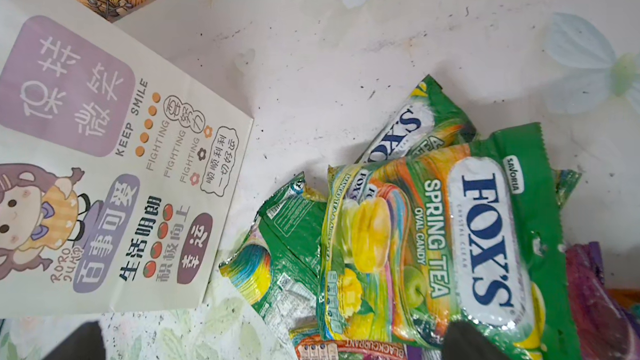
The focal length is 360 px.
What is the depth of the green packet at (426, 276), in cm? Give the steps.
Actual size ≈ 16.3 cm
Opposite edges: (317, 294), (563, 254)
Apparent size = √((563 − 317)² + (294 − 254)²) = 249 px
Depth = focal length × actual size / apparent size = 360 × 16.3 / 249 = 23.6 cm
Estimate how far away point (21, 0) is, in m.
0.225
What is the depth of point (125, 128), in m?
0.291
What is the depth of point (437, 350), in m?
0.224
